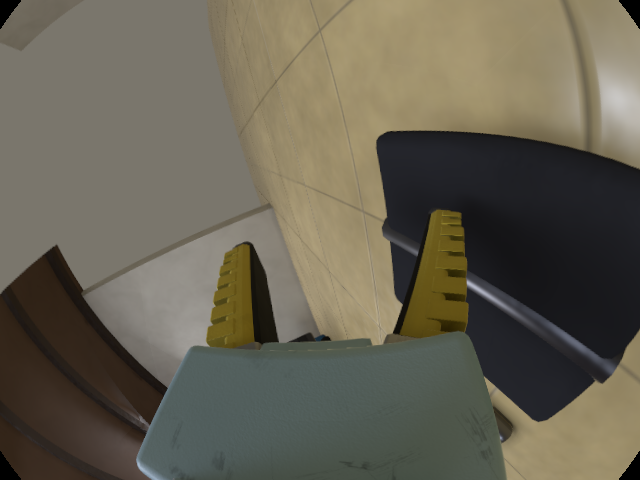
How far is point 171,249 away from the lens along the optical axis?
232.7 cm

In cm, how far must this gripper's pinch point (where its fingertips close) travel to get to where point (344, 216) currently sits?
63.4

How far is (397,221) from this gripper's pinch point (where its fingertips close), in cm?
11.0

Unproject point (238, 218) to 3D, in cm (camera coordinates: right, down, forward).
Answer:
(-96.0, -25.3, 259.8)

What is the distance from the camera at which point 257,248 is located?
106.70 inches

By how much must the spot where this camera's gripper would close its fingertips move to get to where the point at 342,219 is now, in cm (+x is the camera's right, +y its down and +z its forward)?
(6.5, -7.4, 65.2)

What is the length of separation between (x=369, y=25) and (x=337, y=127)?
296mm

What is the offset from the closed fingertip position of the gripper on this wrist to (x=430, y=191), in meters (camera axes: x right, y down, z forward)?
(0.074, -0.041, 0.024)

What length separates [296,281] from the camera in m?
3.093

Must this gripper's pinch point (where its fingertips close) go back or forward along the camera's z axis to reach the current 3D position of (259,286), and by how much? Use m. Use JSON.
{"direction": "back", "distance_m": 0.029}

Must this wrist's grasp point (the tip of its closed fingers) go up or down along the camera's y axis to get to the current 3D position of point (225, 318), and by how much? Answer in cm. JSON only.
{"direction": "down", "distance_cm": 2.9}

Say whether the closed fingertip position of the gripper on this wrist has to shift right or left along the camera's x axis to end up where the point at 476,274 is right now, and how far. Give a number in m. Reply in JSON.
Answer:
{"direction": "right", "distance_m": 0.107}

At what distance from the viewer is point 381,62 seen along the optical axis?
1.012ft

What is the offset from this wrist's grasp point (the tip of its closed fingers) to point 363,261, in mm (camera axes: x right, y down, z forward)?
(134, 69, 623)

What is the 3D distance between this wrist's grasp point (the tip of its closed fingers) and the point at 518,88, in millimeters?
261

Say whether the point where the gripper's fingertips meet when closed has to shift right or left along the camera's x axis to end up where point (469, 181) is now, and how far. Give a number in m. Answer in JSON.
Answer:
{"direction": "right", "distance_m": 0.085}

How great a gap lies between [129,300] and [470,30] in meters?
3.535

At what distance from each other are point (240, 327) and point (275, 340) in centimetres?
2.4

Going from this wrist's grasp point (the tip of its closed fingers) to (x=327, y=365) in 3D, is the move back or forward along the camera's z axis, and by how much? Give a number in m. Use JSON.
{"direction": "back", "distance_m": 0.094}

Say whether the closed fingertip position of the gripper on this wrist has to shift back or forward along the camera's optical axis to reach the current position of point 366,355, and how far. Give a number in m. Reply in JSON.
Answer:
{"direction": "back", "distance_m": 0.095}
